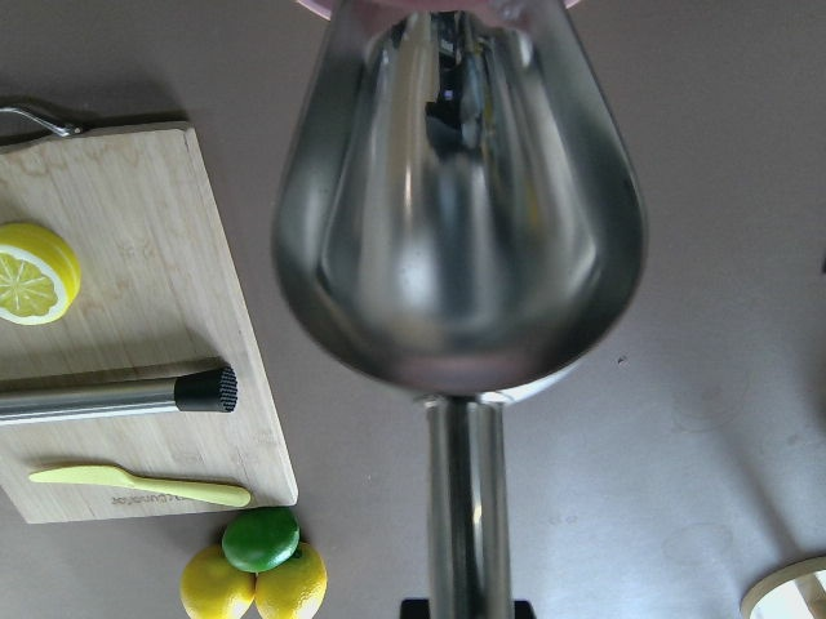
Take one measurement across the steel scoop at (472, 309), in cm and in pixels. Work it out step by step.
Physical size ≈ 8.0 cm
Endpoints: (293, 309), (622, 309)
Size in pixels = 622 - 293 = 329 px
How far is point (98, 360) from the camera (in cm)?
41.8
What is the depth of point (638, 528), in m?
0.571
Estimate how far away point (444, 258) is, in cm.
13.1
